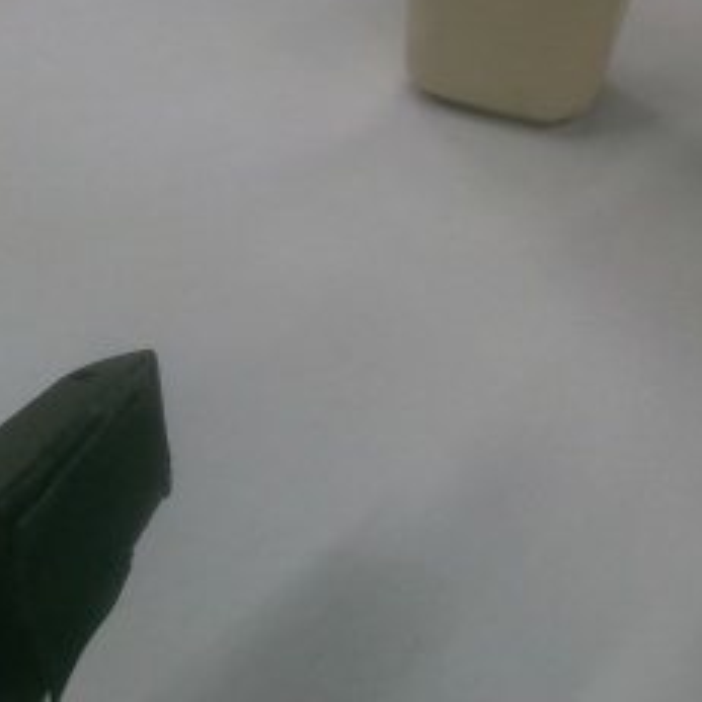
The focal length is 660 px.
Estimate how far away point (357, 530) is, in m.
0.148
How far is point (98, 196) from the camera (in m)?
0.221
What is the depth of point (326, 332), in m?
0.188
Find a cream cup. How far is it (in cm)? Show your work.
Position in the image: (518, 44)
Endpoints: (405, 48), (612, 48)
Size in pixels = 612 - 405 = 207 px
Actual size ≈ 8.0 cm
Distance from the camera = focal length · actual size / size in pixels = 660 · 8.0 / 207 = 25.5 cm
